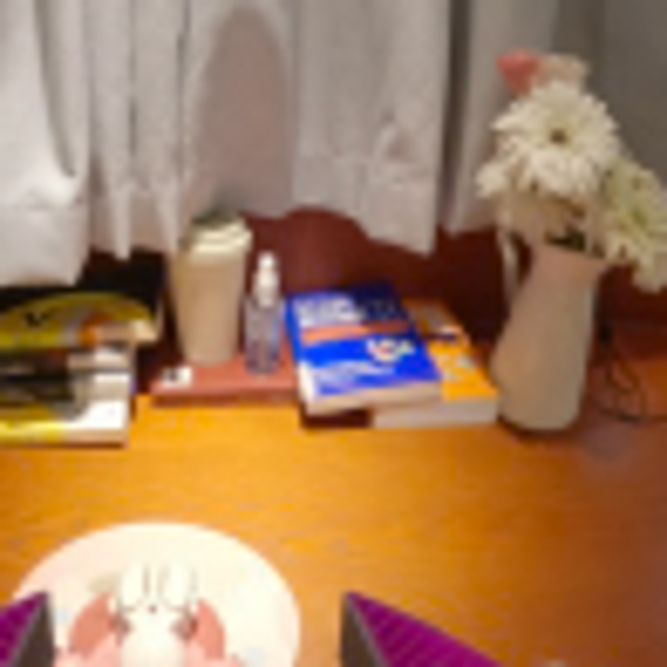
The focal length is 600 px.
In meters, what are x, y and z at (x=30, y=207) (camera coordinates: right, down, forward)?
(-0.239, -0.107, 0.431)

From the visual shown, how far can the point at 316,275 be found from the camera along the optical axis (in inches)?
30.19

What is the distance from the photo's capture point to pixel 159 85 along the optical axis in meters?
0.456

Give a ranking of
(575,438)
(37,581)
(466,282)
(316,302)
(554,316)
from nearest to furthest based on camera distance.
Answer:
(37,581)
(554,316)
(575,438)
(316,302)
(466,282)

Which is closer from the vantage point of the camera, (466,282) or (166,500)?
(166,500)

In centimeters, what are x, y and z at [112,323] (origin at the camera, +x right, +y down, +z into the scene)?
(-23.0, -1.3, 59.5)

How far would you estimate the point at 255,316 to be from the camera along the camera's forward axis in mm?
618

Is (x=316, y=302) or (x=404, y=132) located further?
(x=316, y=302)

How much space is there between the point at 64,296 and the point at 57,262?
21.0 cm

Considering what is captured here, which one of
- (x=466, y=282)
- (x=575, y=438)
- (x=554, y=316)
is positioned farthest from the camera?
(x=466, y=282)

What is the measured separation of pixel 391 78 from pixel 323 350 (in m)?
0.300

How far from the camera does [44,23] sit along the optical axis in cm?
39.2

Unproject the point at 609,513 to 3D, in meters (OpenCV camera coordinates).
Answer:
(0.301, 0.177, 0.556)

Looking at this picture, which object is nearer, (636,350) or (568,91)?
(568,91)

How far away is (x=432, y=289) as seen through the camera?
2.668ft

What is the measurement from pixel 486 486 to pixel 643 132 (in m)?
0.492

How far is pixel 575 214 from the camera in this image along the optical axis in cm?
52.3

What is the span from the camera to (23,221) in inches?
17.06

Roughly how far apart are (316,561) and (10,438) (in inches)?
13.27

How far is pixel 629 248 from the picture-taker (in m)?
0.480

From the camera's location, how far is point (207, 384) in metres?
0.636

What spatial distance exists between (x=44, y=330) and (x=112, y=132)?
0.246 m

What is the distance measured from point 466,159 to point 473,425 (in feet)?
0.941
